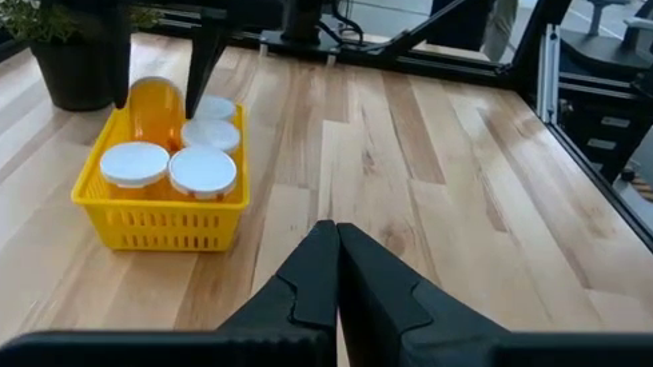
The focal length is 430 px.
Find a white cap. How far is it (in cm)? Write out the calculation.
Position in the image: (132, 164)
Endpoints: (100, 164), (166, 164)
Size in the image = 166 − 100 = 66 px
Physical size ≈ 4.2 cm
Distance from the camera = focal length × physical size ÷ size in the image = 430 × 4.2 ÷ 66 = 27.4 cm
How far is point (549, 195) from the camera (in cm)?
45.6
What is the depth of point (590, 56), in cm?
176.4
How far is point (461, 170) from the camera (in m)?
0.475
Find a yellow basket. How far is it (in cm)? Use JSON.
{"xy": [174, 226], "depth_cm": 29.9}
